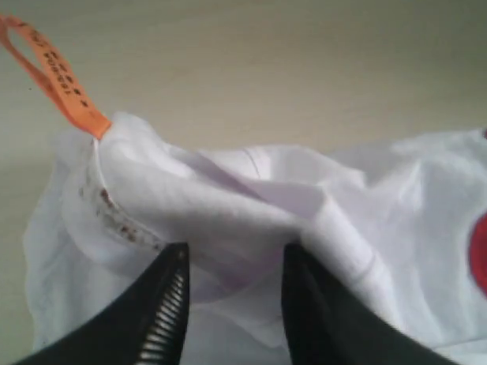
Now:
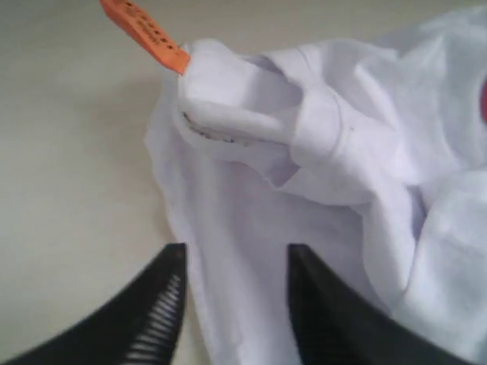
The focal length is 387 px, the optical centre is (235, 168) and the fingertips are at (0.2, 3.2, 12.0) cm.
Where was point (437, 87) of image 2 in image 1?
[414, 228]
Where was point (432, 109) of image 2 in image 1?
[408, 255]
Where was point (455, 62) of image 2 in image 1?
[436, 198]
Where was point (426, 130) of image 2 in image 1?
[401, 281]
